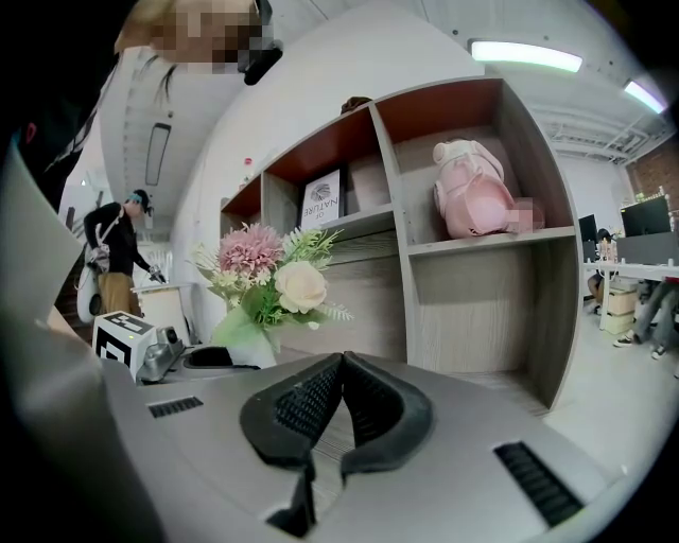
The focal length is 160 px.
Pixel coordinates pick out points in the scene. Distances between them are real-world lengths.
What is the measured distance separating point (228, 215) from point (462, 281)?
80.3cm

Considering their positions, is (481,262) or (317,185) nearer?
(481,262)

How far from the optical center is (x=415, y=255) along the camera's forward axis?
0.209m

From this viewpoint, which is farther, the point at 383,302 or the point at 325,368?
the point at 383,302

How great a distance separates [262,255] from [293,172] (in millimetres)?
383

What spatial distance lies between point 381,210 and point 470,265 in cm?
21.2

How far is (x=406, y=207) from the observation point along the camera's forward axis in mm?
283

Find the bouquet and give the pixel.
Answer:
(265, 279)

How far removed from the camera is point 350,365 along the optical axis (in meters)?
0.091

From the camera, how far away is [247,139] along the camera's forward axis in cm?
65.3

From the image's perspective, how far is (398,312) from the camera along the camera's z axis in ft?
1.124

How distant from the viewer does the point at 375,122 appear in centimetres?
21.8

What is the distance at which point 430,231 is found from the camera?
0.301m

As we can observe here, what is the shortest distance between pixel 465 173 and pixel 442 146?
6.6 cm

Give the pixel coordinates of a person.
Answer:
(111, 255)

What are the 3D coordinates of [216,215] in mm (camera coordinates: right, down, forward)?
(-786, -345, 842)

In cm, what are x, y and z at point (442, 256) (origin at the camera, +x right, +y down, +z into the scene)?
(20.4, -2.8, 28.9)

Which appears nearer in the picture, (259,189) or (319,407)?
(319,407)

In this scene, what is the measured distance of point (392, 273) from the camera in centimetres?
34.7
